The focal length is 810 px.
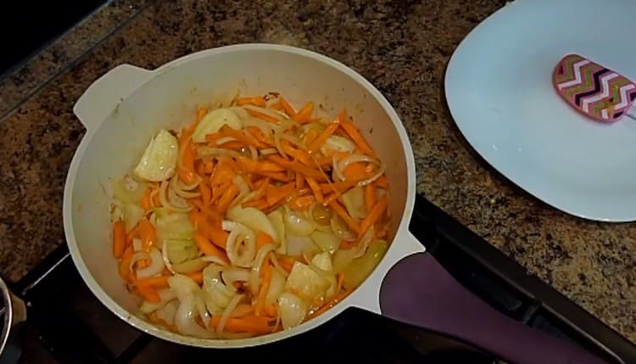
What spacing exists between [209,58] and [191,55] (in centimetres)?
2

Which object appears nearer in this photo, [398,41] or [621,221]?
[621,221]

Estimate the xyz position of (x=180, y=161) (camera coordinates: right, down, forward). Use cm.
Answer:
(-14, -2, 79)

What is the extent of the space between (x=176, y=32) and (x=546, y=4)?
1.37ft

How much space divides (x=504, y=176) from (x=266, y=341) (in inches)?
11.8

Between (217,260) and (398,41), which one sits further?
(398,41)

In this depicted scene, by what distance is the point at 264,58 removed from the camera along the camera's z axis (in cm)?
81

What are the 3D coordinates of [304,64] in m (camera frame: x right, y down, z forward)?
(-0.01, -0.12, 0.80)

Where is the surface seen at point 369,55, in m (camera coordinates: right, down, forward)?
(0.06, -0.14, 0.89)

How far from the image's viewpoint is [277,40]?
917 millimetres

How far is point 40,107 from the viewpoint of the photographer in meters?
0.88

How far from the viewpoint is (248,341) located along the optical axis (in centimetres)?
63

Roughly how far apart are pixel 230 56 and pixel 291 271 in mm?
231

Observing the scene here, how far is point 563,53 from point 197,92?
0.40 m

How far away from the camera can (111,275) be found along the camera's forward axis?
0.73 metres

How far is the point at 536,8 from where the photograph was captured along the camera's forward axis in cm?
89

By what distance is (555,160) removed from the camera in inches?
31.5

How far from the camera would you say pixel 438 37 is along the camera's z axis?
89 cm

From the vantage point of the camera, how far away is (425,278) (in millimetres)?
630

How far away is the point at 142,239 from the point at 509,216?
35cm

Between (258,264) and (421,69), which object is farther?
(421,69)
